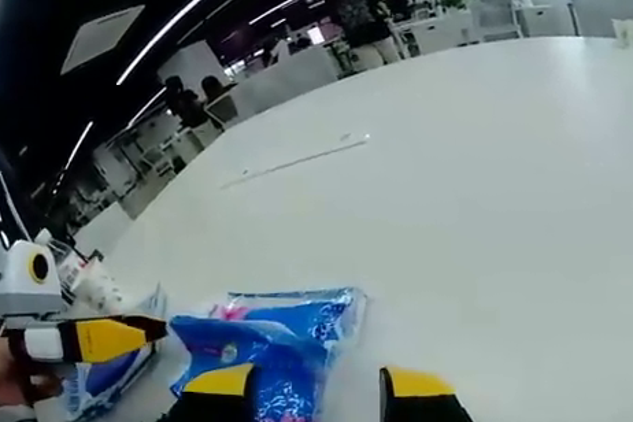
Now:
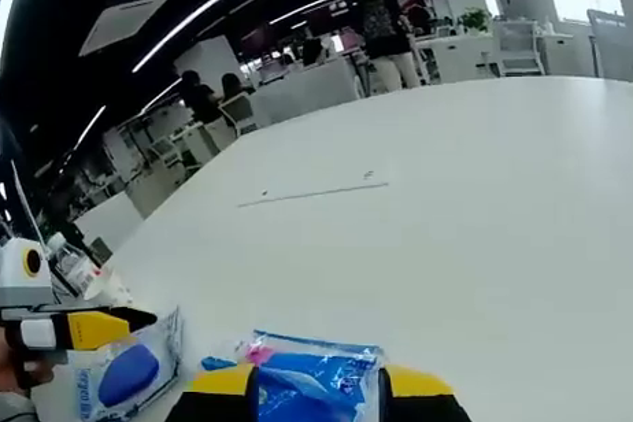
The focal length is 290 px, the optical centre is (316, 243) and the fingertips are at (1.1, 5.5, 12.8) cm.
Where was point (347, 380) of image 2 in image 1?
[323, 326]
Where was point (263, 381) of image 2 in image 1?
[235, 339]
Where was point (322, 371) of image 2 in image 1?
[297, 321]
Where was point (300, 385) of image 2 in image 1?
[269, 333]
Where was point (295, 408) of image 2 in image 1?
[265, 362]
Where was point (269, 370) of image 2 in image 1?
[237, 322]
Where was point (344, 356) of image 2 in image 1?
[320, 302]
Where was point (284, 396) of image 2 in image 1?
[255, 350]
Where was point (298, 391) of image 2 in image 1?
[269, 342]
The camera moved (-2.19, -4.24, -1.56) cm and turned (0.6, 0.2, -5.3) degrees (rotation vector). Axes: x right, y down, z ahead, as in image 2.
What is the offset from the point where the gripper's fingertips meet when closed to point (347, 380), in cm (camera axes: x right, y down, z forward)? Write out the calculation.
Same point in image 1: (323, 326)
Lens distortion: too large to triangulate
Depth ≈ 18.3 cm
Right of the camera ≈ 2.1 cm
Down from the camera ≈ 9.4 cm
Offset = (right, down, depth) - fingertips = (2.1, 9.4, 18.3) - (1.1, 5.5, 12.8) = (1.0, 3.9, 5.5) cm
Would the fingertips close on that exact spot? no
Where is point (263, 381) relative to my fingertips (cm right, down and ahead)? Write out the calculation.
Same point in image 1: (235, 339)
Lens distortion: too large to triangulate
Depth ≈ 19.0 cm
Right of the camera ≈ -3.8 cm
Down from the camera ≈ 10.0 cm
Offset = (right, down, depth) - fingertips = (-3.8, 10.0, 19.0) - (1.1, 5.5, 12.8) = (-4.9, 4.5, 6.2) cm
Would the fingertips close on that exact spot? no
